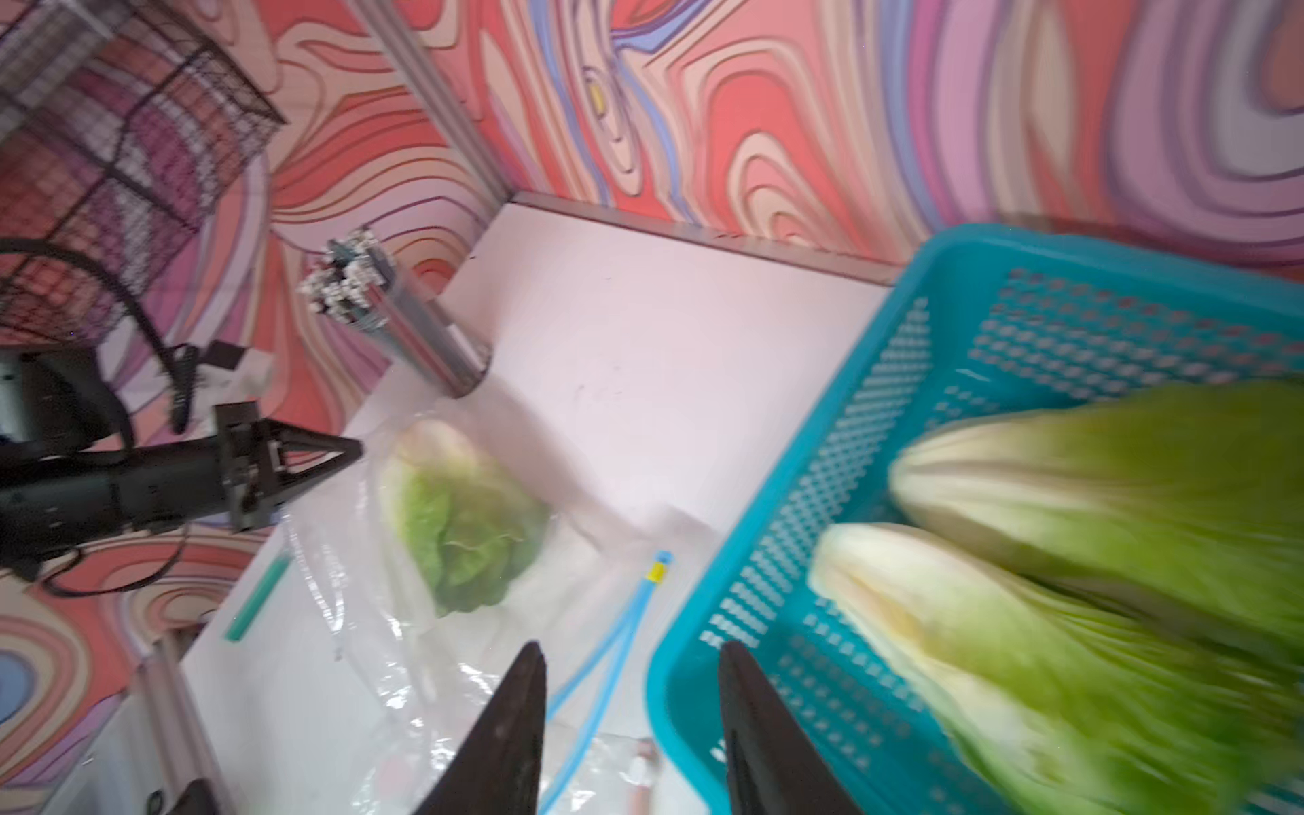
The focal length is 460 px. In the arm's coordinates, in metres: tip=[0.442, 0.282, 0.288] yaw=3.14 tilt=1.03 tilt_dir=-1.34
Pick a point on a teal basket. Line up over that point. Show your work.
Teal basket: at (1021, 320)
Going straight down, the gripper lands at: (775, 686)
Offset right in the picture ≈ 0.197 m
Offset up in the picture ≈ 0.199 m
Picture right, in the arm's axes = (cos(yaw), sin(yaw)) = (cos(3.14), sin(3.14)) = (-1.000, 0.002)
Picture up, in the arm's axes = (-sin(yaw), cos(yaw)) = (-0.002, -1.000)
Move = offset right × picture right + offset up × picture up = 0.197 × (-1.000, 0.002) + 0.199 × (-0.002, -1.000) = (-0.197, -0.199) m
Goal = tip + move = (0.442, 0.282) + (-0.197, -0.199) = (0.245, 0.083) m
Distance to move = √((-0.197)² + (-0.199)²) = 0.280 m
Already lined up (within 0.02 m)? 0.280 ≥ 0.02, so no
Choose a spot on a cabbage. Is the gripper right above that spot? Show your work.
Cabbage: at (1102, 717)
Going straight down, the gripper lands at: (775, 686)
Offset right in the picture ≈ 0.138 m
Offset up in the picture ≈ -0.011 m
Picture right, in the arm's axes = (cos(yaw), sin(yaw)) = (cos(3.14), sin(3.14)) = (-1.000, 0.002)
Picture up, in the arm's axes = (-sin(yaw), cos(yaw)) = (-0.002, -1.000)
Move = offset right × picture right + offset up × picture up = 0.138 × (-1.000, 0.002) + (-0.011) × (-0.002, -1.000) = (-0.138, 0.011) m
Goal = tip + move = (0.442, 0.282) + (-0.138, 0.011) = (0.304, 0.293) m
Distance to move = √((-0.138)² + 0.011²) = 0.138 m
Lined up (within 0.02 m)? 0.138 ≥ 0.02, so no
